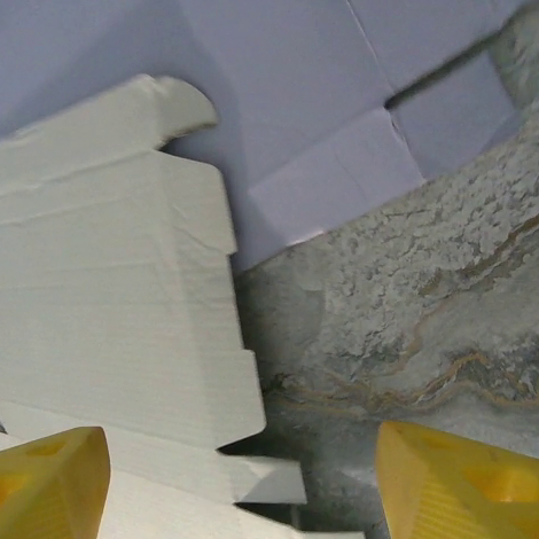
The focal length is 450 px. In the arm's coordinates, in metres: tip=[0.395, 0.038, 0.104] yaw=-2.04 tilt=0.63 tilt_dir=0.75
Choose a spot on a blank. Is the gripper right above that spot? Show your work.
Blank: pixel (87, 298)
Going straight down, the gripper lands at: (376, 325)
Offset right in the picture: about -0.136 m
Offset up in the picture: about -0.005 m (measured parallel to the ground, though from here the point appears above the landing spot)
Picture right, in the arm's axes = (cos(yaw), sin(yaw)) = (cos(-2.04), sin(-2.04)) = (-0.452, -0.892)
Picture up, in the arm's axes = (-sin(yaw), cos(yaw)) = (0.892, -0.452)
Move = offset right * picture right + offset up * picture up = -0.136 * (-0.452, -0.892) + (-0.005) * (0.892, -0.452) = (0.057, 0.124) m
Goal = tip + move = (0.395, 0.038) + (0.057, 0.124) = (0.452, 0.162) m
Length of the move = sqrt(0.057^2 + 0.124^2) = 0.136 m
Lined up (within 0.02 m)? 0.136 >= 0.02, so no
